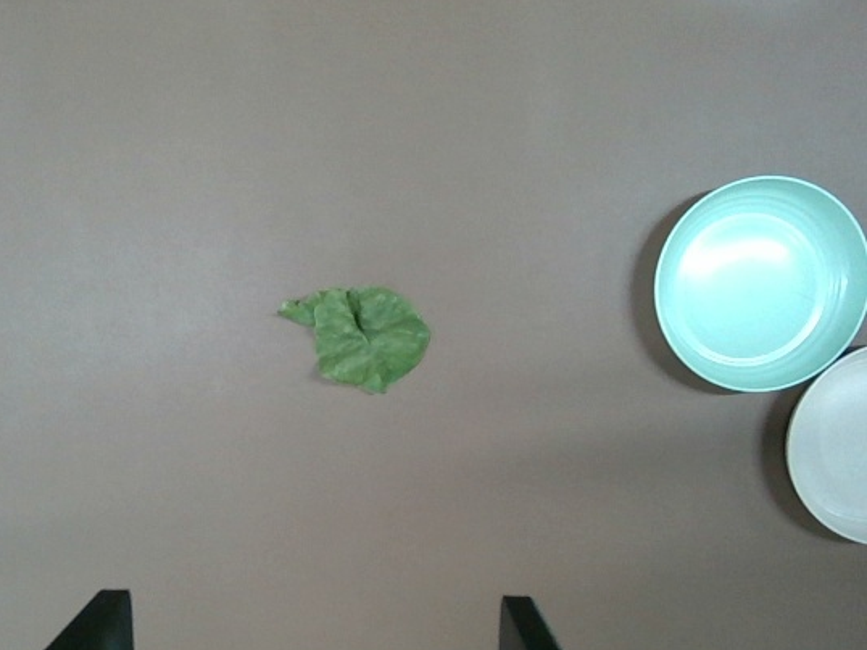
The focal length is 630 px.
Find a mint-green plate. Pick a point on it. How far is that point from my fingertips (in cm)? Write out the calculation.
Where the fingertips would meet: at (317, 627), depth ≈ 16.4 cm
Mint-green plate: at (761, 275), depth ≈ 59.3 cm
Forward = object depth - fingertip depth = 59.3 - 16.4 = 42.9 cm
Right of the fingertips ≈ 39.8 cm
Down from the fingertips ≈ -17.3 cm
Straight-line distance = sqrt(forward^2 + right^2 + down^2) = sqrt(42.9^2 + 39.8^2 + (-17.3)^2) = 61.0 cm
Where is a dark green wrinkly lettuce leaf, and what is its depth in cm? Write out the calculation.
Location: (371, 334)
Edge pixels: (331, 288), (395, 380)
Size in pixels = sqrt((395 - 331)^2 + (380 - 288)^2) = 112 px
True size ≈ 10.8 cm
Distance = focal length * true size / size in pixels = 630 * 10.8 / 112 = 60.8 cm
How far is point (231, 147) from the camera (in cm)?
60.1
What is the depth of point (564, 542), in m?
0.632
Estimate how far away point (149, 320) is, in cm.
62.2
